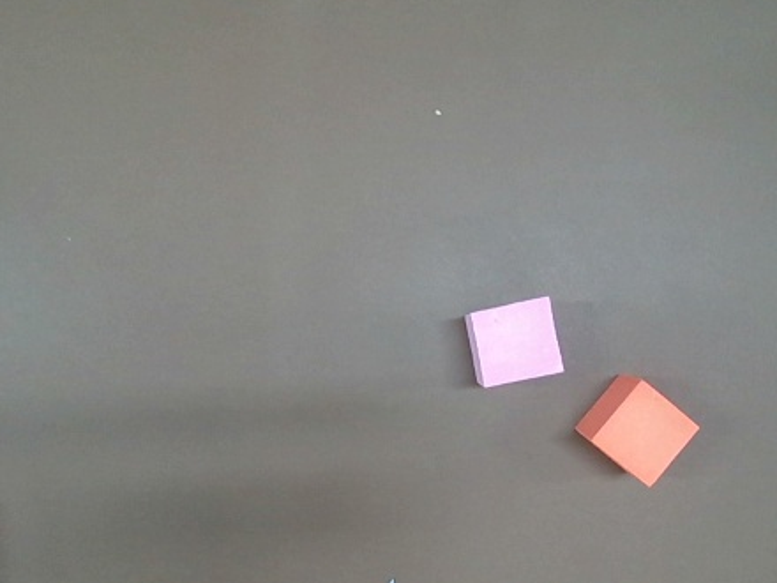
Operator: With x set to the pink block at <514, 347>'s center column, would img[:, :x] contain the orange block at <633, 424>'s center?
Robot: No
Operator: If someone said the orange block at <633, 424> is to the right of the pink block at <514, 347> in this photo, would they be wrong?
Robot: No
